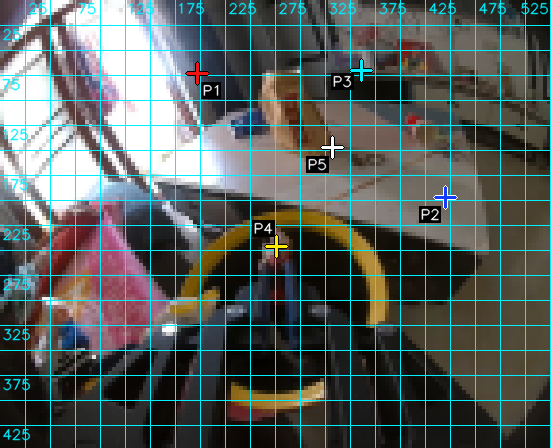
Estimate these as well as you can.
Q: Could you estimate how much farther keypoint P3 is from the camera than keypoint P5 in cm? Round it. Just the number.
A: 76
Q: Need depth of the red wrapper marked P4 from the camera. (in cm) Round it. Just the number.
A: 14
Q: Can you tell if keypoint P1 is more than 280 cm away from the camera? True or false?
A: false
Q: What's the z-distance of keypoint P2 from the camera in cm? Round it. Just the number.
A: 34
